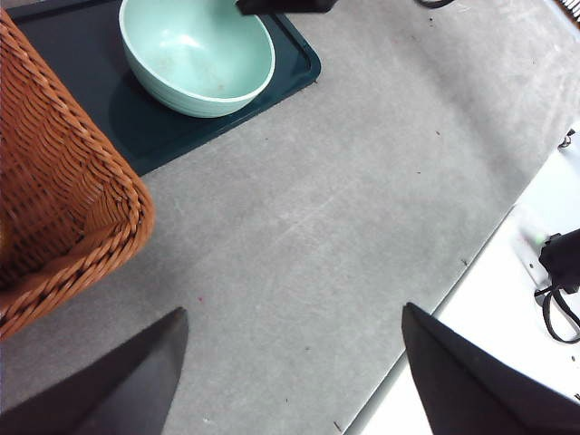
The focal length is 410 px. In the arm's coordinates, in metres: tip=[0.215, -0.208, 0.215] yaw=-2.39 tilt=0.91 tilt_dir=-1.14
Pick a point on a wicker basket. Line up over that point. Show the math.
Wicker basket: pixel (77, 207)
Spot straight below the gripper: (194, 386)
Gap right in the picture: about -0.093 m
Gap up in the picture: about 0.104 m
Picture right, in the arm's axes = (cos(yaw), sin(yaw)) = (cos(-2.39), sin(-2.39)) = (-0.731, -0.683)
Picture up, in the arm's axes = (-sin(yaw), cos(yaw)) = (0.683, -0.731)
Move = gap right * picture right + gap up * picture up = -0.093 * (-0.731, -0.683) + 0.104 * (0.683, -0.731) = (0.139, -0.013) m
Target = tip + move = (0.215, -0.208) + (0.139, -0.013) = (0.354, -0.221) m
Distance to move = sqrt(0.139^2 + (-0.013)^2) = 0.140 m
Lined up already (within 0.02 m)? 0.140 >= 0.02, so no
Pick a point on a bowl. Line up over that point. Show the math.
Bowl: pixel (202, 56)
Spot straight below the gripper: (194, 386)
Gap right in the picture: about -0.029 m
Gap up in the picture: about 0.280 m
Picture right, in the arm's axes = (cos(yaw), sin(yaw)) = (cos(-2.39), sin(-2.39)) = (-0.731, -0.683)
Picture up, in the arm's axes = (-sin(yaw), cos(yaw)) = (0.683, -0.731)
Move = gap right * picture right + gap up * picture up = -0.029 * (-0.731, -0.683) + 0.280 * (0.683, -0.731) = (0.212, -0.185) m
Target = tip + move = (0.215, -0.208) + (0.212, -0.185) = (0.427, -0.393) m
Distance to move = sqrt(0.212^2 + (-0.185)^2) = 0.281 m
Lined up already (within 0.02 m)? 0.281 >= 0.02, so no
